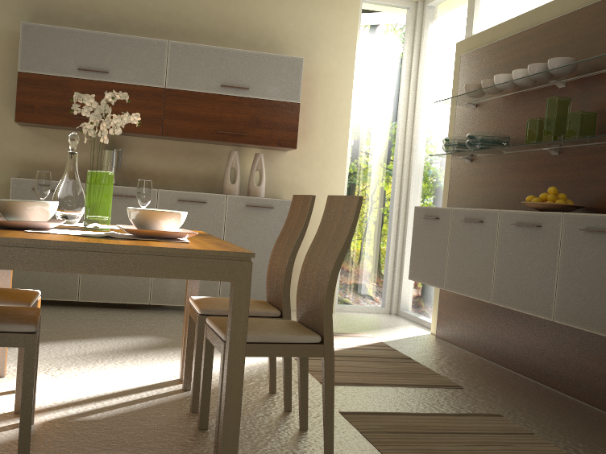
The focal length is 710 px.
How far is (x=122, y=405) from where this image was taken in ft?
10.5

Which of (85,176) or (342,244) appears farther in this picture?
(85,176)

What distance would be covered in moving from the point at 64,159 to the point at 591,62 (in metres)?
4.15

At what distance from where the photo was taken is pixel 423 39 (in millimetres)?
6789

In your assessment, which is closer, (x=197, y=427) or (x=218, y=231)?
(x=197, y=427)

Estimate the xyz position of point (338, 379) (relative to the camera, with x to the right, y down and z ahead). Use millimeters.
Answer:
(202, 864, 4045)

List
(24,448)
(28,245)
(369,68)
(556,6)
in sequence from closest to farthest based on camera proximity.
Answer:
(28,245) < (24,448) < (556,6) < (369,68)

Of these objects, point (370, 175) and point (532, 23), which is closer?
point (532, 23)

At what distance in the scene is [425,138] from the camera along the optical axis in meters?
6.63

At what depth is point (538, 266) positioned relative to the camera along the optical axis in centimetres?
392

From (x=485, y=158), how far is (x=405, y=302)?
6.52 feet

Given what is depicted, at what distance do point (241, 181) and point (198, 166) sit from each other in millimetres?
406

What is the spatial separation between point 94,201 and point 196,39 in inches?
142

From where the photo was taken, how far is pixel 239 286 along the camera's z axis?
2390 mm

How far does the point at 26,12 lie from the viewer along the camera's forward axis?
231 inches

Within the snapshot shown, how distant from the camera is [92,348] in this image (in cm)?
430

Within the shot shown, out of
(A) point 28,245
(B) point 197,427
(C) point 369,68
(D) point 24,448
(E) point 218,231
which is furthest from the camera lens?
(C) point 369,68

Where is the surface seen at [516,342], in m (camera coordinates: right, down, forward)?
(1.38, 0.75, 4.69)

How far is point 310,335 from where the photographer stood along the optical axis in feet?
8.94

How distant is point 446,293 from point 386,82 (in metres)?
2.26

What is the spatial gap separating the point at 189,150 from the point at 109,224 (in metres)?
3.34

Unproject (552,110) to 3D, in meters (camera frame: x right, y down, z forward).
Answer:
(1.41, -0.66, 4.14)

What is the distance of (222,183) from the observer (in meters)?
6.36
